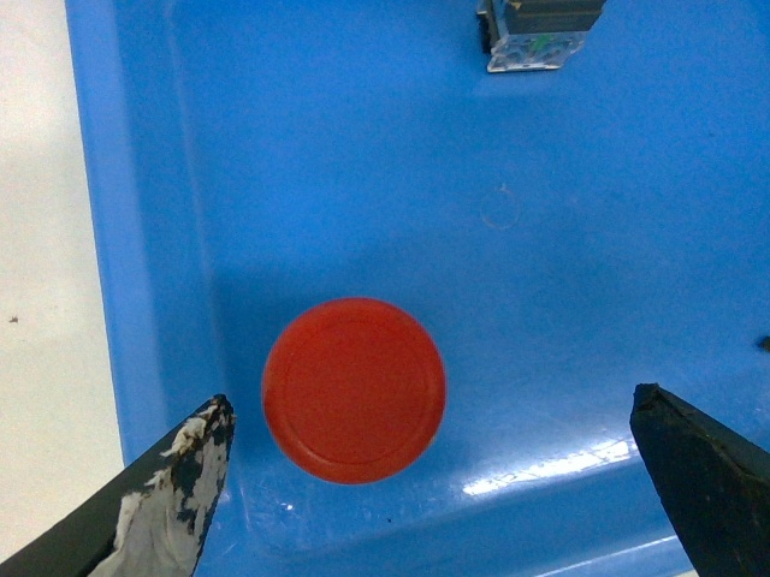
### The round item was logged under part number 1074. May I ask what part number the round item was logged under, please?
Part number 1074.

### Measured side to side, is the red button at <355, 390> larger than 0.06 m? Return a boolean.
False

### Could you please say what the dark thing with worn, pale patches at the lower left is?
It is one of the gripper's fingers.

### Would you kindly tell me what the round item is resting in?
In a blue tray.

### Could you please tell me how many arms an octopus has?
An octopus has eight arms.

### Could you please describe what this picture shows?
A smooth red disc lies in a blue tray between two dark gripper fingers, with part of a small dark and shiny object at the top edge.

